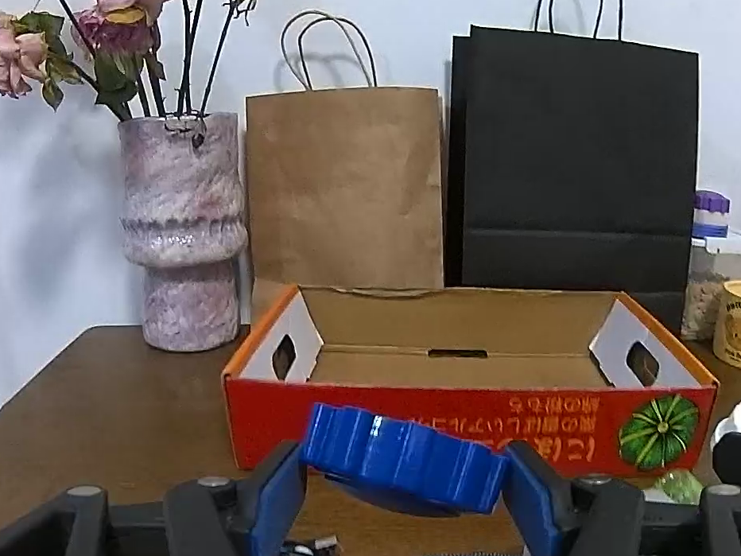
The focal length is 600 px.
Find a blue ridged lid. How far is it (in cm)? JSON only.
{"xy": [402, 462], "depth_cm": 12.7}
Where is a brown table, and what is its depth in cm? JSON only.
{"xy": [90, 414], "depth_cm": 45.5}
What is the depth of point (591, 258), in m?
0.59
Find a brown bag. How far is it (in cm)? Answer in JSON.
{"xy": [347, 192], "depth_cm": 60.8}
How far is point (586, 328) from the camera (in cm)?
59.2
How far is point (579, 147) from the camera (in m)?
0.56
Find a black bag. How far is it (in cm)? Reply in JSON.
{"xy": [576, 167], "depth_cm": 57.0}
